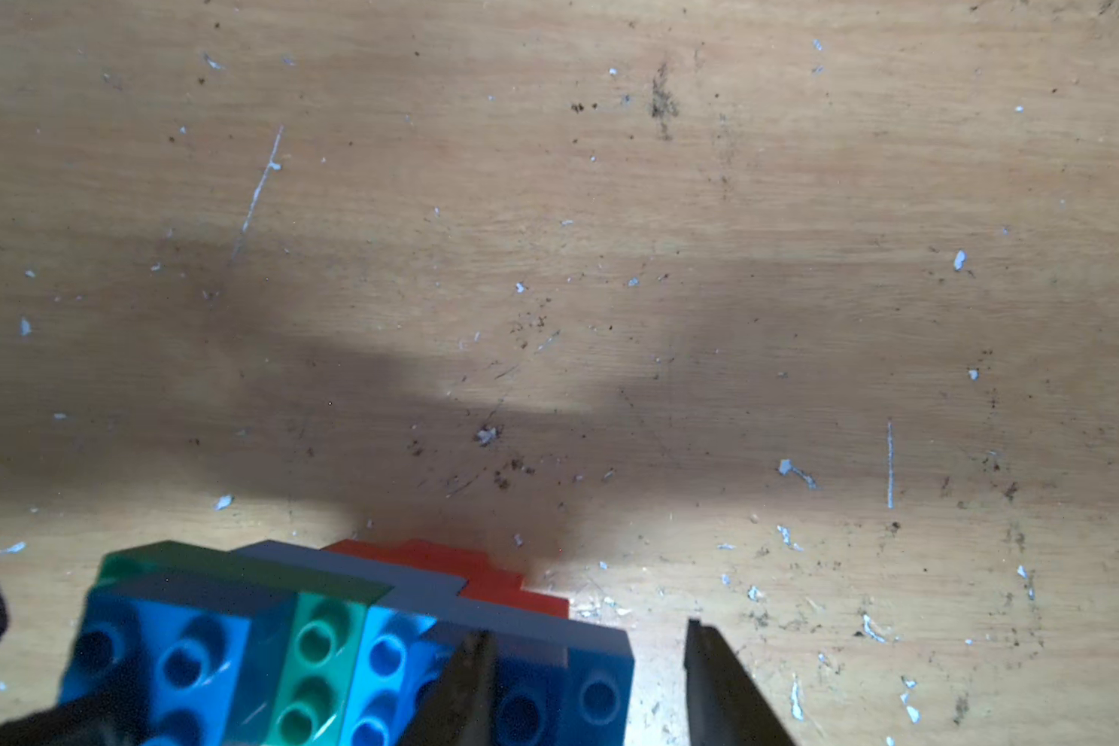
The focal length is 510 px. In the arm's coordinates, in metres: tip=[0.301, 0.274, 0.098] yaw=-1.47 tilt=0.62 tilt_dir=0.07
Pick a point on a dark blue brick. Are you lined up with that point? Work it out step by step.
Dark blue brick: at (527, 712)
Spot straight below the gripper: (572, 560)
Error right in the image ≈ -0.010 m
Error up in the image ≈ -0.009 m
Image right, in the arm's axes = (cos(yaw), sin(yaw)) = (cos(-1.47), sin(-1.47)) = (0.101, -0.995)
Image up, in the arm's axes = (-sin(yaw), cos(yaw)) = (0.995, 0.101)
Move = error right * image right + error up * image up = -0.010 * (0.101, -0.995) + (-0.009) * (0.995, 0.101) = (-0.010, 0.009) m
Target = tip + move = (0.301, 0.274) + (-0.010, 0.009) = (0.291, 0.283) m
Distance to move = sqrt((-0.010)^2 + 0.009^2) = 0.013 m
Lined up (within 0.02 m)? 0.013 < 0.02, so yes
